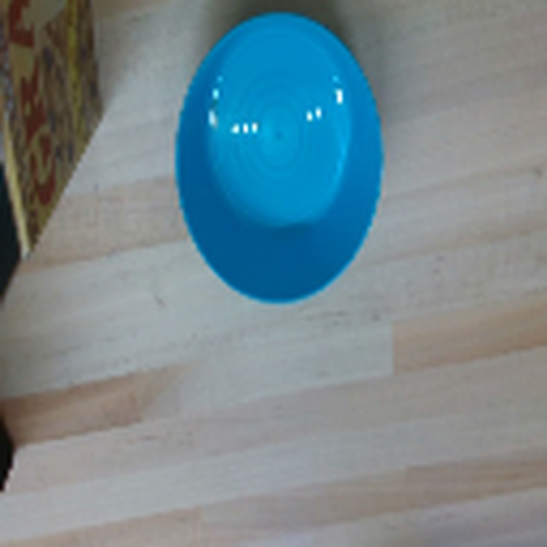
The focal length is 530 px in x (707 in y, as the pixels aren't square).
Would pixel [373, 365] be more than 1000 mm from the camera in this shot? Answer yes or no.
No

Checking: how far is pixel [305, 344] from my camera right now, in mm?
396

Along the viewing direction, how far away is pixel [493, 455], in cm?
43.6

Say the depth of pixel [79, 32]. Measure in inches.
11.3

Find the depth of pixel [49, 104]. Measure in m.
0.240

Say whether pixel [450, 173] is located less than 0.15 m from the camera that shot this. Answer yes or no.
No

